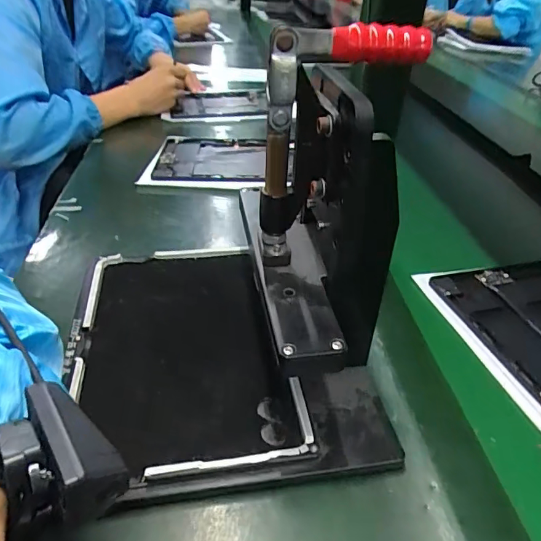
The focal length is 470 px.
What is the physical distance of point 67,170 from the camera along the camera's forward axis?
0.904 metres

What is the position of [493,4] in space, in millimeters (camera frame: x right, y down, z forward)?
(1074, -1278, 2237)

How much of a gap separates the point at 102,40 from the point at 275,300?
0.983 metres

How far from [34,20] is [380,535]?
0.871 metres

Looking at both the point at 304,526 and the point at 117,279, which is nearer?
the point at 304,526

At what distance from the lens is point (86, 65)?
3.366 ft

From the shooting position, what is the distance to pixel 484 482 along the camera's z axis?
1.031 ft

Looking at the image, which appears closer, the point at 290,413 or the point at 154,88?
the point at 290,413

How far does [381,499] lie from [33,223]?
87.9 centimetres

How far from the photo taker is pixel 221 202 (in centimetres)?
62.8

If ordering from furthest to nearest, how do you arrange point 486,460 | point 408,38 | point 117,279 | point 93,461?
1. point 117,279
2. point 486,460
3. point 408,38
4. point 93,461

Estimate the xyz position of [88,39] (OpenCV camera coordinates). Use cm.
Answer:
(-39.4, -49.9, 100.7)

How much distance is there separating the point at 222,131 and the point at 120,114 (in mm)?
212

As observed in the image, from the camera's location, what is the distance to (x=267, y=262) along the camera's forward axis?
33.9 cm

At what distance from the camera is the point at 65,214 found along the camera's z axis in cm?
59.2

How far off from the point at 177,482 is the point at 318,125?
0.784ft

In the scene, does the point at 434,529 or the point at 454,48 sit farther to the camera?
the point at 454,48

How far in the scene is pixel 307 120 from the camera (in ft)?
0.965

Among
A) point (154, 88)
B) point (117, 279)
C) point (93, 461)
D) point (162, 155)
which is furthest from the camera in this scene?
point (154, 88)

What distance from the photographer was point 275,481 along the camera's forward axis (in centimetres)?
30.3

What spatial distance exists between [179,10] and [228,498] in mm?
1641

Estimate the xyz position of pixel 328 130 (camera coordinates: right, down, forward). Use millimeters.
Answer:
(36, -86, 285)

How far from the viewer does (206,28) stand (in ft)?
4.929
